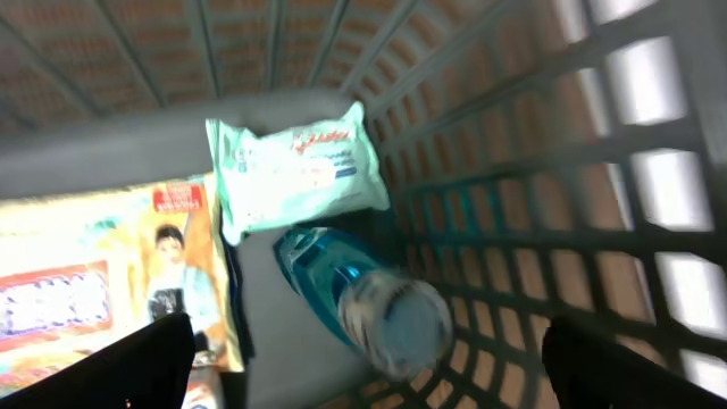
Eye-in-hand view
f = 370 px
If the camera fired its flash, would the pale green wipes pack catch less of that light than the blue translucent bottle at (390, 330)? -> yes
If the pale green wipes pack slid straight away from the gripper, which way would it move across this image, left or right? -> left
